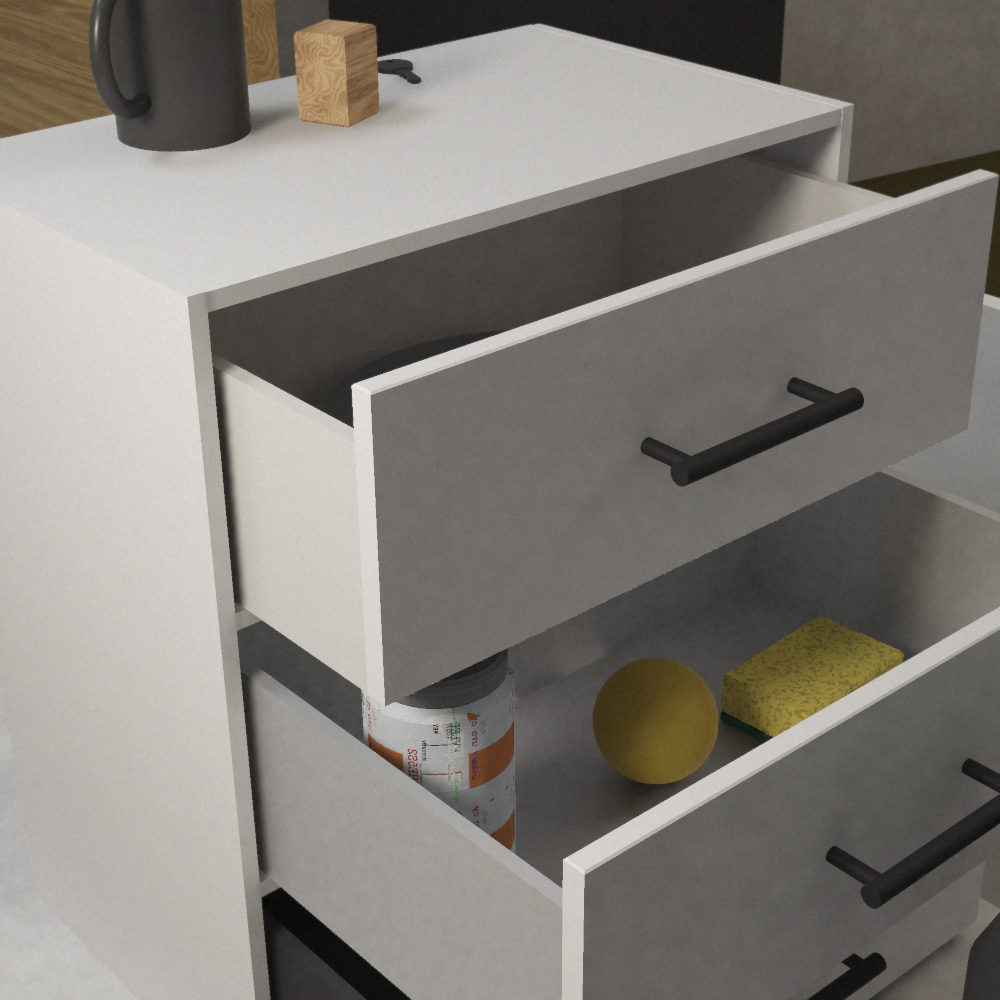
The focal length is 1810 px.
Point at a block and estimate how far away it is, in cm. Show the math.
Location: (337, 72)
Edges: (334, 20), (338, 125)
Apparent size = √((338 − 334)² + (125 − 20)²) = 105 px
True size ≈ 5.6 cm
Distance = focal length × true size ÷ apparent size = 1810 × 5.6 ÷ 105 = 96.5 cm
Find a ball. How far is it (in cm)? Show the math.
Location: (655, 720)
Edges: (651, 783), (659, 658)
Apparent size = √((659 − 651)² + (783 − 658)²) = 125 px
True size ≈ 6.5 cm
Distance = focal length × true size ÷ apparent size = 1810 × 6.5 ÷ 125 = 94.1 cm
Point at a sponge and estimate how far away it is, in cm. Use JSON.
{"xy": [801, 677], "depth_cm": 99.7}
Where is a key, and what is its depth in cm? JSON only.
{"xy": [399, 69], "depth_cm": 106.0}
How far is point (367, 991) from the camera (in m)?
1.05
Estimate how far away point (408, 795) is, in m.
0.77
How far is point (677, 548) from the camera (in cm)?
85.2
